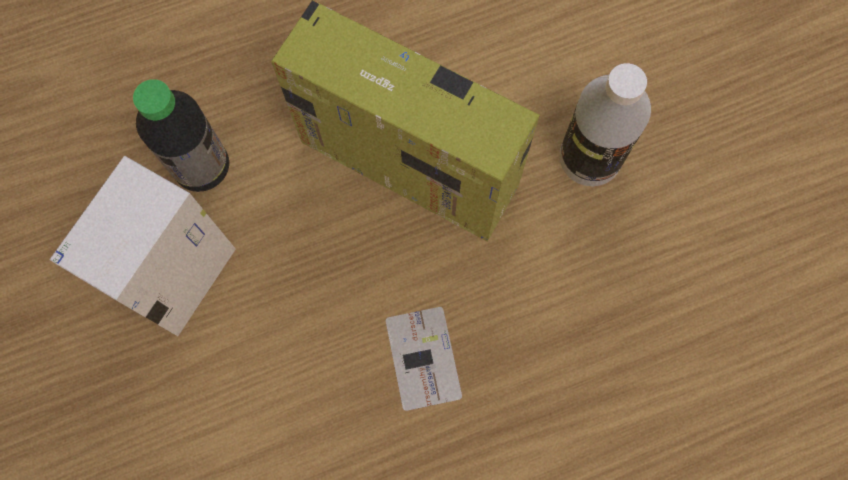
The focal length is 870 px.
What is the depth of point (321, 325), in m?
0.80
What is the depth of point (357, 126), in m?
0.71
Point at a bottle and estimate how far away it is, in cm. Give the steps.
Pixel: (605, 126)
Edges: (576, 106), (636, 141)
Apparent span = √((636 - 576)² + (141 - 106)²) = 69 px
True span ≈ 5.9 cm
Distance = focal length · true span / apparent span = 870 · 5.9 / 69 = 74.4 cm
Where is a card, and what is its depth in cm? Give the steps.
Pixel: (423, 358)
Edges: (413, 312), (432, 404)
Apparent span = √((432 - 413)² + (404 - 312)²) = 94 px
True span ≈ 8.5 cm
Distance = focal length · true span / apparent span = 870 · 8.5 / 94 = 78.7 cm
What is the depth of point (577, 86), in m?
0.86
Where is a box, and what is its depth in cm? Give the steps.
Pixel: (146, 246)
Edges: (113, 298), (184, 190)
Apparent span = √((184 - 113)² + (298 - 190)²) = 129 px
True span ≈ 9.5 cm
Distance = focal length · true span / apparent span = 870 · 9.5 / 129 = 64.1 cm
